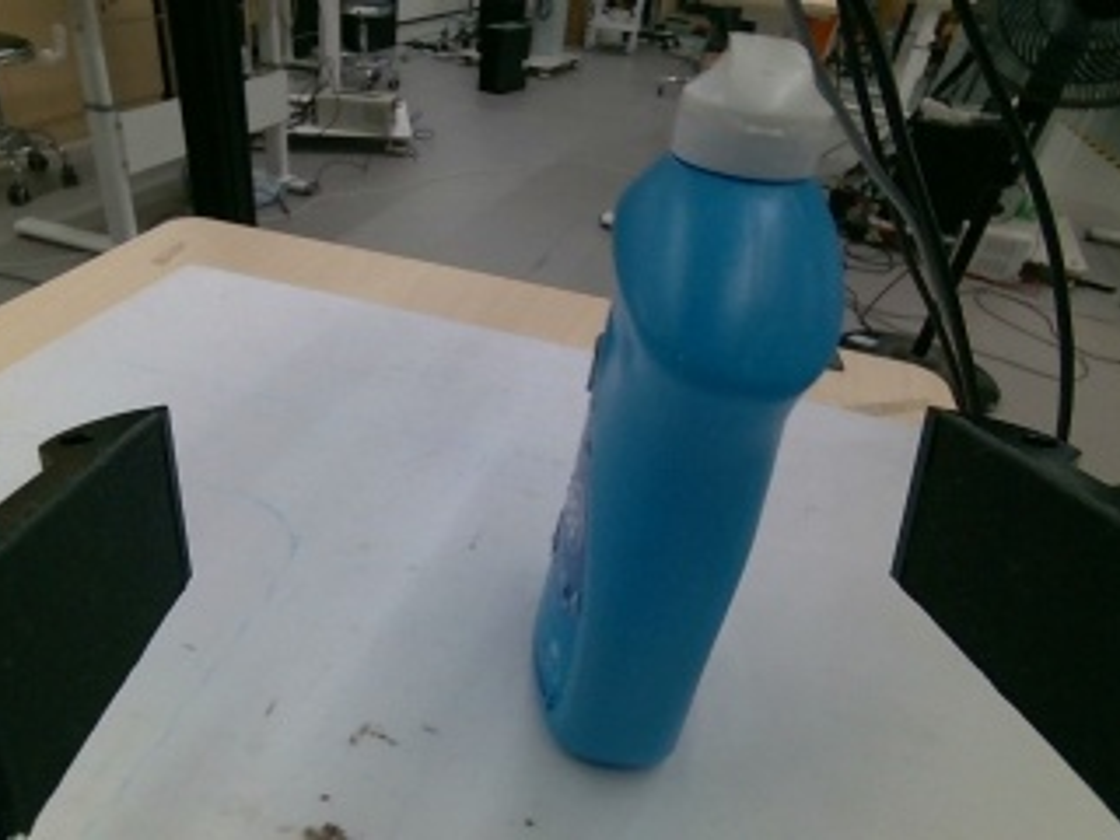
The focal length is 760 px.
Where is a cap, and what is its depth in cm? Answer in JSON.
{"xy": [754, 127], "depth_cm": 15.6}
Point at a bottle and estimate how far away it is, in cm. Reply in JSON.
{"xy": [715, 341], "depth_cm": 15.3}
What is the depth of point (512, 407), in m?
0.400
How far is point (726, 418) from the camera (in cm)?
15.9
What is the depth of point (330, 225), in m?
2.375
